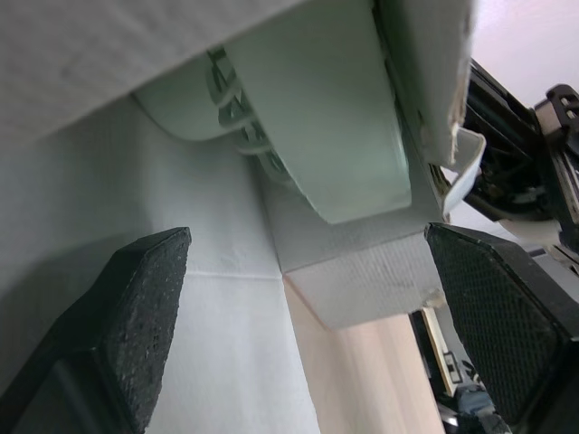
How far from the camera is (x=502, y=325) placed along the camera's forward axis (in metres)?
0.07

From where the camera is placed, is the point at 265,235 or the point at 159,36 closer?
the point at 159,36

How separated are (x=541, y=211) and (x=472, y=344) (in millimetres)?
141

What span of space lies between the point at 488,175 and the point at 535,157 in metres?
0.02

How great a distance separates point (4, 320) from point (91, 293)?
0.03m

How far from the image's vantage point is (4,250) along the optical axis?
2.94 inches

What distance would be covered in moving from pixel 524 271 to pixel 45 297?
0.327 ft

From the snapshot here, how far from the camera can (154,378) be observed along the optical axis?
73 mm

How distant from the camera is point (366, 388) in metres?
0.29

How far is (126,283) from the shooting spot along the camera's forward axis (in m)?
0.06

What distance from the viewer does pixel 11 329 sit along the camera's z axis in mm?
72

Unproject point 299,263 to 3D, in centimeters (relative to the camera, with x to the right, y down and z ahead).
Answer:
(0.3, 2.7, 20.8)

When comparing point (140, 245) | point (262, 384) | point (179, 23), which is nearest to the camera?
point (179, 23)

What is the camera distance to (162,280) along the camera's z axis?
79mm

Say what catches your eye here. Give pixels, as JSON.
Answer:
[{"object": "pale green fan", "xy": [317, 127]}]

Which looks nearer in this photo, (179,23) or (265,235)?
(179,23)

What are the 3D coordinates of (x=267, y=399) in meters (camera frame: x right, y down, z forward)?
(-0.012, 0.076, 0.150)

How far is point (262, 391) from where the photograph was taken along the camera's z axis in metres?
0.15
